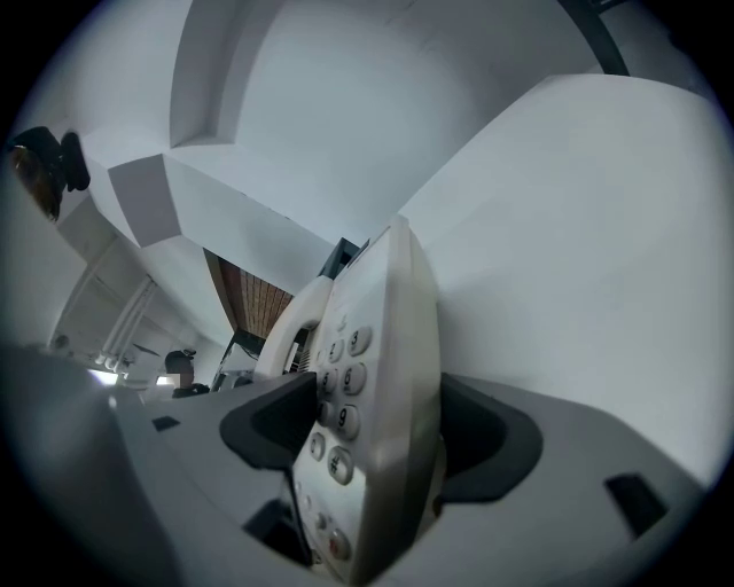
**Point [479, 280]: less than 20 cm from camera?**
Yes

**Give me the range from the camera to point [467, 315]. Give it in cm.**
Approx. 12.5 cm

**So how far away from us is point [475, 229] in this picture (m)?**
Approx. 0.153 m

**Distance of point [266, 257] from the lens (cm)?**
Approx. 54.4 cm

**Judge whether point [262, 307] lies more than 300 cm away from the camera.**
No

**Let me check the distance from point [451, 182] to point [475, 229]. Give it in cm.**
Approx. 12.2 cm

